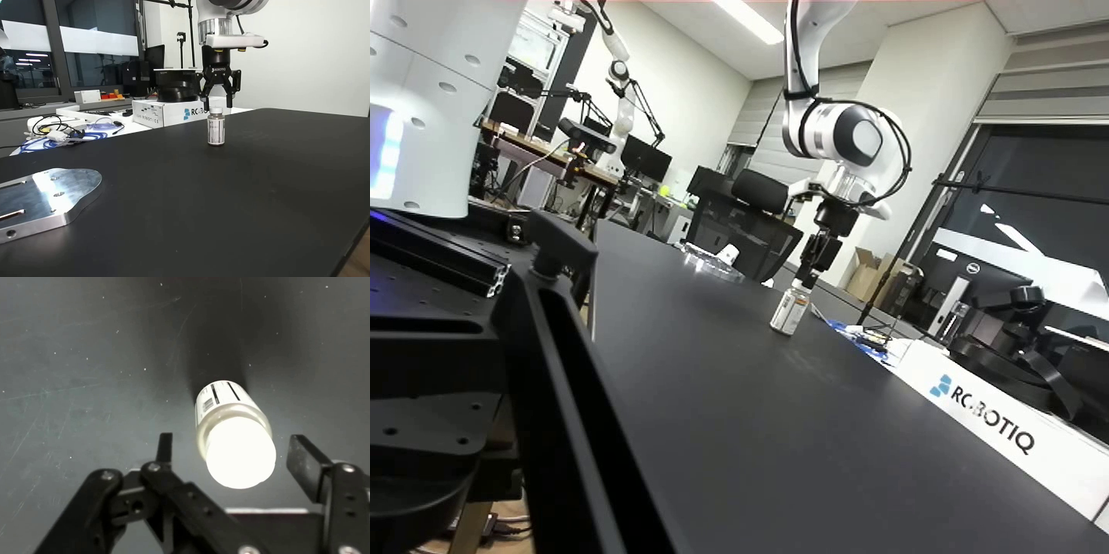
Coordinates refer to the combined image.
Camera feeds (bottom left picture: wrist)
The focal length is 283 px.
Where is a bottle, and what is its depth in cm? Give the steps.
Location: (235, 435)
Endpoints: (197, 442), (270, 426)
Size in pixels = √((270 - 197)² + (442 - 426)²) = 75 px
Actual size ≈ 4.8 cm
Depth = focal length · actual size / size in pixels = 283 · 4.8 / 75 = 18.1 cm
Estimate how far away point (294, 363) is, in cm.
25.0
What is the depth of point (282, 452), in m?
0.279
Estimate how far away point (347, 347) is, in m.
0.245
